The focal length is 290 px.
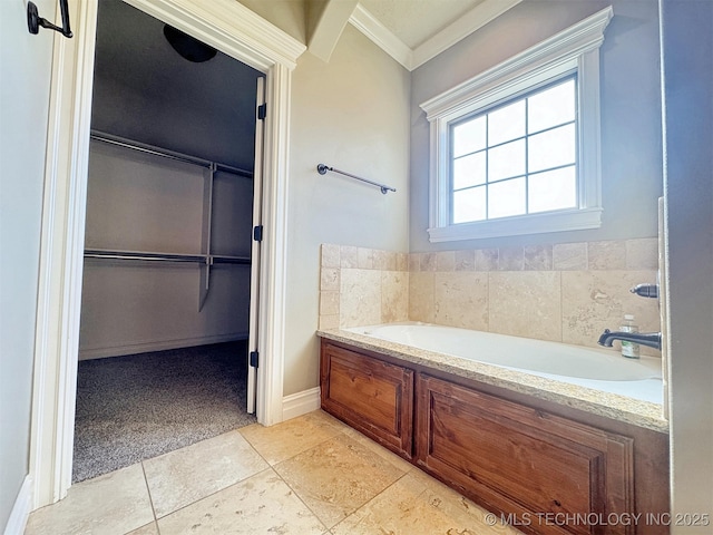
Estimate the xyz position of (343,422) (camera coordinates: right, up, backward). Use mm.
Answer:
(-73, -883, -1658)

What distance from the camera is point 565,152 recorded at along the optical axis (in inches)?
70.7

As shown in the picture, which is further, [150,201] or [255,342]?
[150,201]

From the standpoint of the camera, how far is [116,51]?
99.6 inches

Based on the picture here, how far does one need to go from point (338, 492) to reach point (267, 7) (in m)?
2.40

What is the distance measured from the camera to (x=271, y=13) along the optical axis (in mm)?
1639

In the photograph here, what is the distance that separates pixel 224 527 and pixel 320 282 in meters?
1.20

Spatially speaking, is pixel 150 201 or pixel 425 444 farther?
pixel 150 201

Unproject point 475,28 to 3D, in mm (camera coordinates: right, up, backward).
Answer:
(860, 1733, -2115)

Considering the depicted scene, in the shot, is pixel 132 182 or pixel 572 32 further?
pixel 132 182

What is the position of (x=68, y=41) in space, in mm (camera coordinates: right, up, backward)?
(-1076, 843, -1090)

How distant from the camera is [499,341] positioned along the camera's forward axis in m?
1.78

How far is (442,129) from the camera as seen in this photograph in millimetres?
2342

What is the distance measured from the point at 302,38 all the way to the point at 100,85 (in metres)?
2.37

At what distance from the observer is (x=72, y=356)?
1.08m

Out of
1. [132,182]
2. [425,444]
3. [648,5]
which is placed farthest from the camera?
[132,182]

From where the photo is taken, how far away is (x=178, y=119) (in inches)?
126

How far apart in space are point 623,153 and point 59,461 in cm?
280

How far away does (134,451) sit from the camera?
4.40 ft

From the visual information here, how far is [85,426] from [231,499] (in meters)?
1.07

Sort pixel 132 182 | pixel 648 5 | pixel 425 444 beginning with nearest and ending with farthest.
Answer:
pixel 425 444, pixel 648 5, pixel 132 182

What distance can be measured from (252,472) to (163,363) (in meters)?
1.93

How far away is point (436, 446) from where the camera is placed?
1.20m
